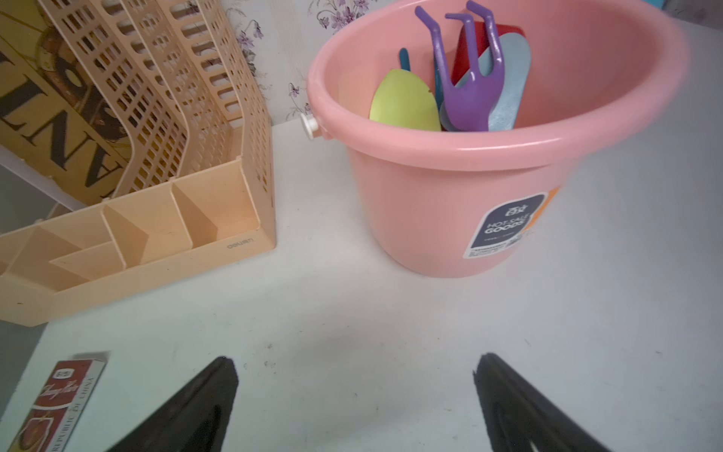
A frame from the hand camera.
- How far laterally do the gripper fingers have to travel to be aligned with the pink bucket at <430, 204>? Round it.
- 0.05 metres to the right.
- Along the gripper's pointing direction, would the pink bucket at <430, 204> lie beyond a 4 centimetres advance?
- Yes.
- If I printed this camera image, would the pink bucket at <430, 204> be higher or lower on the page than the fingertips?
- Higher.
